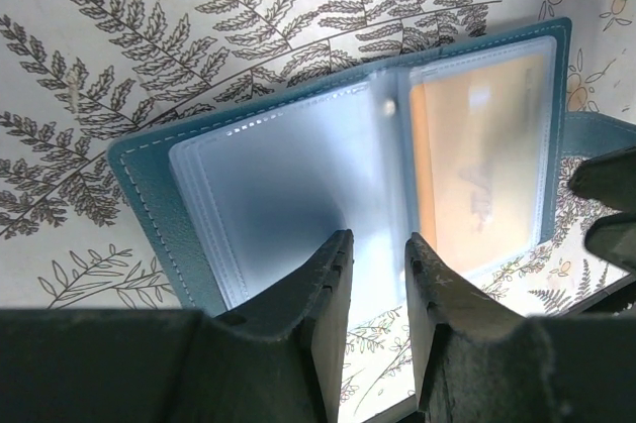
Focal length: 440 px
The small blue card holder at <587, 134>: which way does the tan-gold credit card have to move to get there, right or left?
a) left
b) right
b)
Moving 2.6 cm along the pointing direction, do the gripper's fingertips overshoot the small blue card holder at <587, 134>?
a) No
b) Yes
a)
